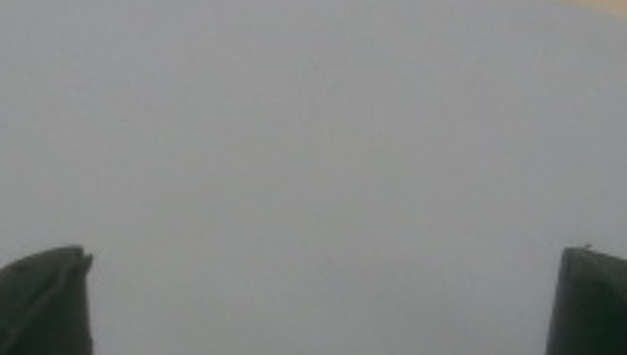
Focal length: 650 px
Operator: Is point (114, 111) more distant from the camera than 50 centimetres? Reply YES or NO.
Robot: NO.
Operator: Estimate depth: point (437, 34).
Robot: Approx. 33.1 centimetres.
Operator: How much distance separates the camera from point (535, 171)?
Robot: Approx. 25.9 centimetres.
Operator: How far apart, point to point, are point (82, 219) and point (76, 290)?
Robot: Approx. 16.1 centimetres.
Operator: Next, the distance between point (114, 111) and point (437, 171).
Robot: Approx. 13.7 centimetres.
